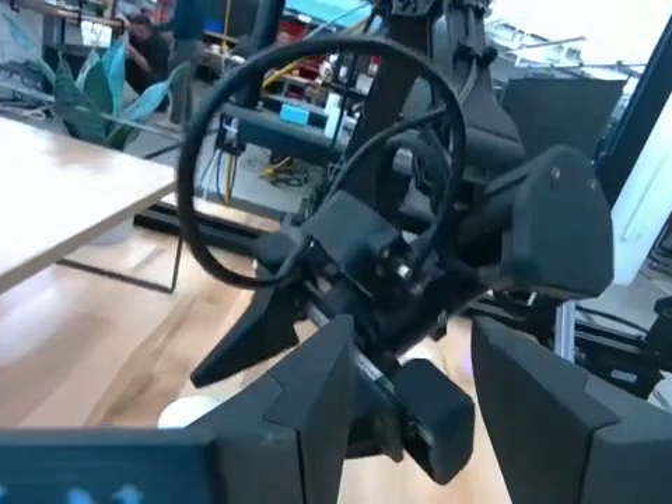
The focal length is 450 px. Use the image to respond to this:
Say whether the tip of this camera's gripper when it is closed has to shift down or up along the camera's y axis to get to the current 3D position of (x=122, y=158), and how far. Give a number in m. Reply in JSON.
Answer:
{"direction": "up", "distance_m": 0.114}

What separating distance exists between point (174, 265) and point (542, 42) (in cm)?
415.6

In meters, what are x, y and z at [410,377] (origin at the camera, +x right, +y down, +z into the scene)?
(0.035, 0.058, 0.208)

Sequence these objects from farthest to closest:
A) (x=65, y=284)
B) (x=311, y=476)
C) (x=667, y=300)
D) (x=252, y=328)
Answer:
(x=667, y=300) > (x=65, y=284) > (x=252, y=328) > (x=311, y=476)

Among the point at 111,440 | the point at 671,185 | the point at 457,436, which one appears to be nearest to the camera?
the point at 111,440

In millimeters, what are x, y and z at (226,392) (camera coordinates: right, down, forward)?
(-98, 127, 416)

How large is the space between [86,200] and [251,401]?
0.346m

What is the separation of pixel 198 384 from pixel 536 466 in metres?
0.237

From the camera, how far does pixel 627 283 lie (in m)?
3.719

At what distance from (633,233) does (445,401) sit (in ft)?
13.724

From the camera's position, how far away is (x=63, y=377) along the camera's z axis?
0.386 m

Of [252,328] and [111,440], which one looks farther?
[252,328]

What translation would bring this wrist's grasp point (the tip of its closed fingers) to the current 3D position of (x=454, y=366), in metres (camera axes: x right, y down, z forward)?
(0.130, 0.123, 0.450)

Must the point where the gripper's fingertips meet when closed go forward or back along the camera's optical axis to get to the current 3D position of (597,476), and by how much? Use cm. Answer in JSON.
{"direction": "back", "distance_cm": 5.4}

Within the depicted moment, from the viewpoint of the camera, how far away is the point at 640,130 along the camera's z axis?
1.933 feet

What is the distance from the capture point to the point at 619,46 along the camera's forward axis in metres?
3.567

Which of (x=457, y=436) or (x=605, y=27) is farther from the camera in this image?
(x=605, y=27)

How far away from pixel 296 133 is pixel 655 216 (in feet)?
12.215

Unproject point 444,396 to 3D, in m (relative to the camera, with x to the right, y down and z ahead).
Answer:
(0.049, 0.065, 0.199)

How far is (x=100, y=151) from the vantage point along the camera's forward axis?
18.58 inches

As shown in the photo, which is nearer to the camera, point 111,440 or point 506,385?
point 111,440

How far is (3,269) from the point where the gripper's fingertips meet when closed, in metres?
0.240

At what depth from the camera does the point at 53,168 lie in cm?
40.0

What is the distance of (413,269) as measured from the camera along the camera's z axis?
0.224m

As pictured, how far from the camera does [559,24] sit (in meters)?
3.674

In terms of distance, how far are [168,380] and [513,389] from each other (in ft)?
1.284

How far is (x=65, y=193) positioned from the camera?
35.9 centimetres
